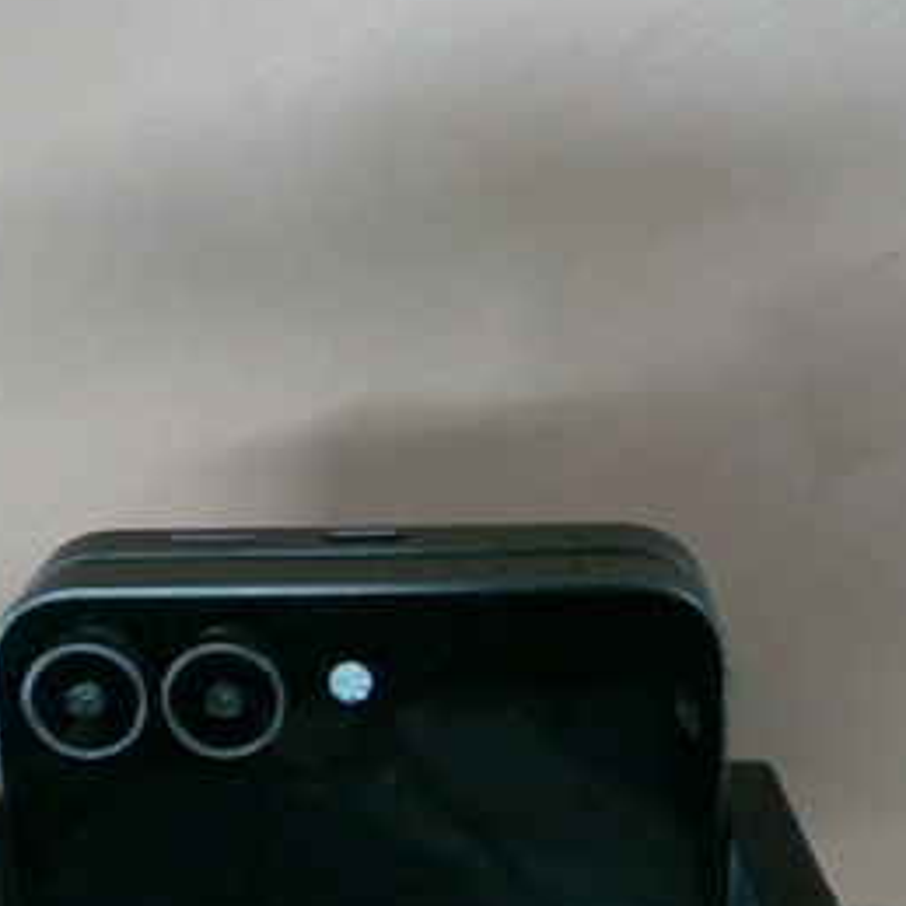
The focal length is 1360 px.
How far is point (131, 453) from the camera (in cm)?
21.7
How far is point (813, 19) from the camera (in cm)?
19.7
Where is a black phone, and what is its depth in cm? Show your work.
Location: (362, 802)
Opposite edges: (5, 822), (722, 822)
Apparent size = 722 - 5 = 717 px
Physical size ~ 7.0 cm
Distance = focal length * physical size / apparent size = 1360 * 7.0 / 717 = 13.3 cm
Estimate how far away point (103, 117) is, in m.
0.21
